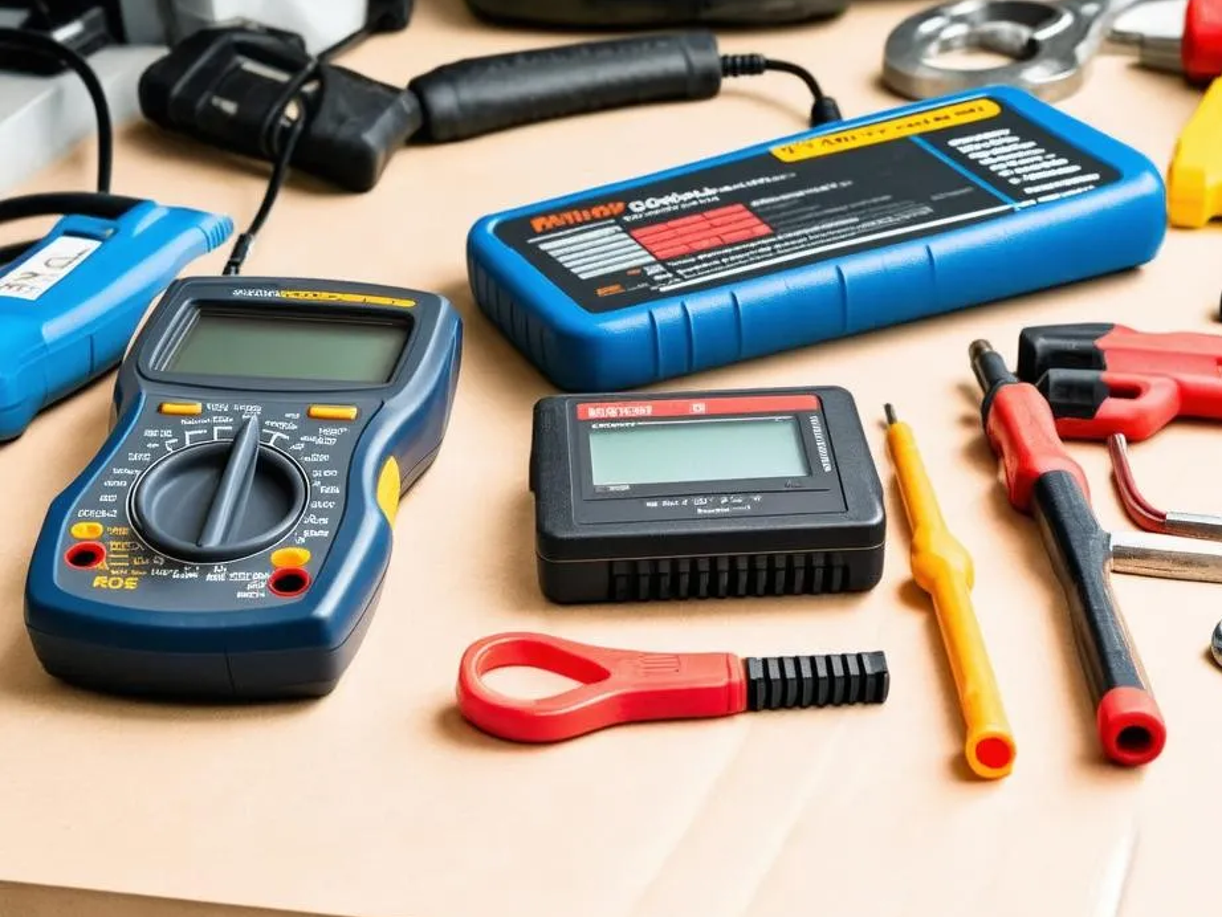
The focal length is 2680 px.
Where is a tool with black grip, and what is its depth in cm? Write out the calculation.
Location: (432, 104)
Edge pixels: (145, 109), (811, 76)
Size in pixels = √((811 - 145)² + (109 - 76)²) = 667 px
Physical size ≈ 31.4 cm
Distance = focal length · physical size / size in pixels = 2680 · 31.4 / 667 = 126.2 cm
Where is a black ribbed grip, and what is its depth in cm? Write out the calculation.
Location: (565, 81)
Edge pixels: (420, 106), (720, 57)
Size in pixels = √((720 - 420)² + (106 - 57)²) = 304 px
Physical size ≈ 14.5 cm
Distance = focal length · physical size / size in pixels = 2680 · 14.5 / 304 = 127.8 cm
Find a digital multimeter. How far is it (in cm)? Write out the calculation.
Location: (244, 489)
Edge pixels: (98, 689), (391, 290)
Size in pixels = √((391 - 98)² + (689 - 290)²) = 495 px
Physical size ≈ 17.3 cm
Distance = focal length · physical size / size in pixels = 2680 · 17.3 / 495 = 93.7 cm
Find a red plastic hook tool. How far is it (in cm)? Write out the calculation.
Location: (648, 685)
Edge pixels: (457, 689), (889, 681)
Size in pixels = √((889 - 457)² + (689 - 681)²) = 432 px
Physical size ≈ 14.5 cm
Distance = focal length · physical size / size in pixels = 2680 · 14.5 / 432 = 90.0 cm
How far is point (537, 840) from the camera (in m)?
0.86
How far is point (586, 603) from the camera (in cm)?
94.7
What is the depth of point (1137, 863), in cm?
85.0
